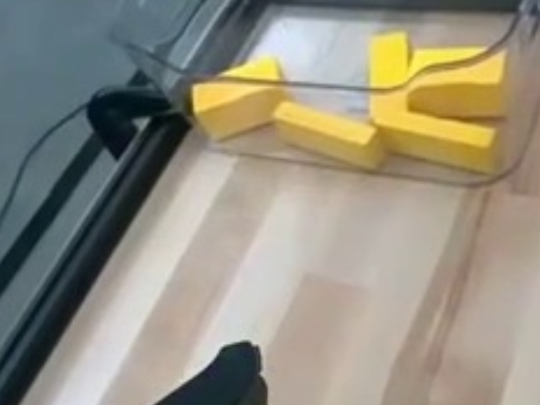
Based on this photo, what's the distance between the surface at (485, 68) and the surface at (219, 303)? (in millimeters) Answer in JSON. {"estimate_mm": 211}
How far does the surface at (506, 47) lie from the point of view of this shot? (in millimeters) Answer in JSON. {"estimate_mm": 424}
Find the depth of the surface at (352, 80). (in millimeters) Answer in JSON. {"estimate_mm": 528}
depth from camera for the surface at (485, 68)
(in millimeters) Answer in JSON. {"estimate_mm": 441}
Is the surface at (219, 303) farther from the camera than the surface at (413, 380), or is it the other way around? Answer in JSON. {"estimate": "surface at (219, 303)"}
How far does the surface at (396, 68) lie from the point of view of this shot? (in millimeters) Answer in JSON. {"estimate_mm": 486}
